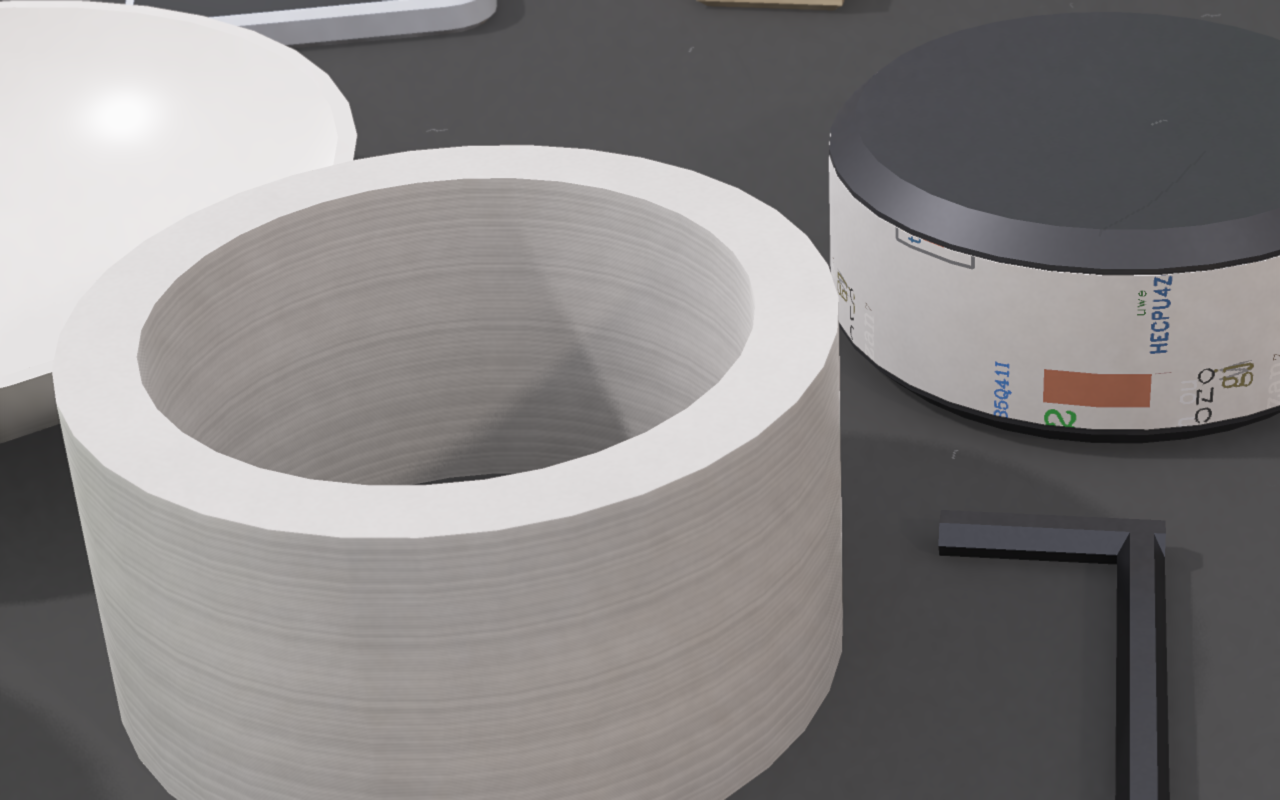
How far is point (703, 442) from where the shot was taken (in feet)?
0.919

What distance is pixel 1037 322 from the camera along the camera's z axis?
0.351 m

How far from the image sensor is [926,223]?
0.356 metres

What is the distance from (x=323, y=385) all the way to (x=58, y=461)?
0.168ft

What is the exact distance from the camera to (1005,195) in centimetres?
35.6

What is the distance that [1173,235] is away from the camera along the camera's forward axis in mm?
345

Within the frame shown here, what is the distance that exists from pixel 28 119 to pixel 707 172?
0.122 m

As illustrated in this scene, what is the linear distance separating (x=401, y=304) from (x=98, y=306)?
49 millimetres

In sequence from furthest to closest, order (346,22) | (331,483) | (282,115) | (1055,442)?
1. (346,22)
2. (282,115)
3. (1055,442)
4. (331,483)

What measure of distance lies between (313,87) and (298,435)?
8.9 cm

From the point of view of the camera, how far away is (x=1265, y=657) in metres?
0.319

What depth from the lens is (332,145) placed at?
40.0 cm

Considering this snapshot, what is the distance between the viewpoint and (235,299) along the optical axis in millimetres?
332

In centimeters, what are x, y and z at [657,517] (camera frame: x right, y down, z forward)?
(0.2, 1.3, 27.4)

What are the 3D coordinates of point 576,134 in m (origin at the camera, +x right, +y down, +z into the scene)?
(-0.012, -0.049, 0.463)

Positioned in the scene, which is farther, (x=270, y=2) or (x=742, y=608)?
(x=270, y=2)

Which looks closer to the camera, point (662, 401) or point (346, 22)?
point (662, 401)
